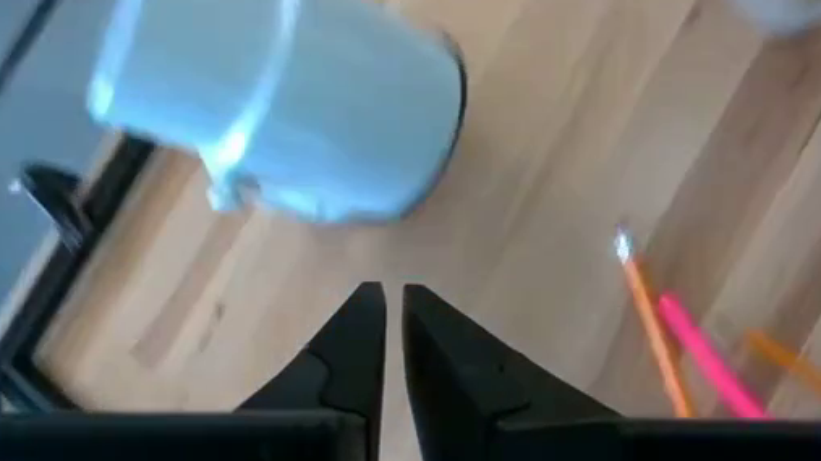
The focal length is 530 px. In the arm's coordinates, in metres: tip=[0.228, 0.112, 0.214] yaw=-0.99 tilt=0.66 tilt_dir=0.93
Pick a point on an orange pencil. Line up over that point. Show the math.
Orange pencil: pixel (677, 392)
Going straight down, the gripper lands at: (464, 346)
Error right in the picture ≈ 0.111 m
Error up in the picture ≈ -0.025 m
Picture right, in the arm's axes = (cos(yaw), sin(yaw)) = (cos(-0.99), sin(-0.99)) = (0.549, -0.836)
Picture up, in the arm's axes = (-sin(yaw), cos(yaw)) = (0.836, 0.549)
Move = error right × picture right + error up × picture up = 0.111 × (0.549, -0.836) + (-0.025) × (0.836, 0.549) = (0.040, -0.107) m
New position = tip + move = (0.228, 0.112) + (0.040, -0.107) = (0.268, 0.005) m
Length of the move = √(0.040² + (-0.107)²) = 0.114 m
Already lined up (within 0.02 m)? 0.114 ≥ 0.02, so no
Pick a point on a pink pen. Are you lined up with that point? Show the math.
Pink pen: pixel (742, 403)
Going straight down, the gripper lands at: (464, 346)
Error right in the picture ≈ 0.139 m
Error up in the picture ≈ -0.030 m
Picture right, in the arm's axes = (cos(yaw), sin(yaw)) = (cos(-0.99), sin(-0.99)) = (0.549, -0.836)
Picture up, in the arm's axes = (-sin(yaw), cos(yaw)) = (0.836, 0.549)
Move = error right × picture right + error up × picture up = 0.139 × (0.549, -0.836) + (-0.030) × (0.836, 0.549) = (0.051, -0.133) m
New position = tip + move = (0.228, 0.112) + (0.051, -0.133) = (0.279, -0.021) m
Length of the move = √(0.051² + (-0.133)²) = 0.142 m
Lined up (within 0.02 m)? 0.142 ≥ 0.02, so no
